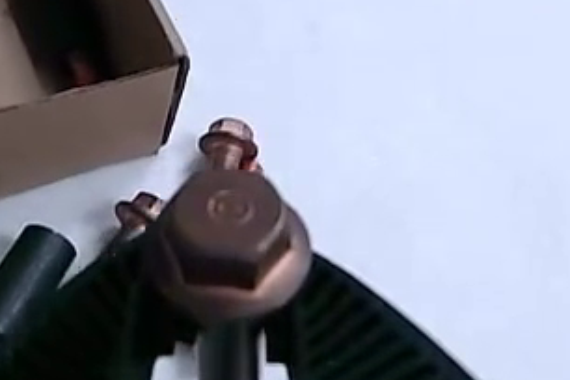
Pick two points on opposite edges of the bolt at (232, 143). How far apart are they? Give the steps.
True size ≈ 1.9 cm
Edge pixels: (200, 143), (256, 143)
Apparent size = 256 − 200 = 56 px
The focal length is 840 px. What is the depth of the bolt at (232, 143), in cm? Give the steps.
Depth = focal length × true size / apparent size = 840 × 1.9 / 56 = 28.5 cm
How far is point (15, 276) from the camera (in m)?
0.238
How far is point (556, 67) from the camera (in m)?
0.363
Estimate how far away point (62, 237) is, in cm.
24.8
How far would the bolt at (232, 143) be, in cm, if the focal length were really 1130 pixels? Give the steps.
Depth = focal length × true size / apparent size = 1130 × 1.9 / 56 = 38.3 cm
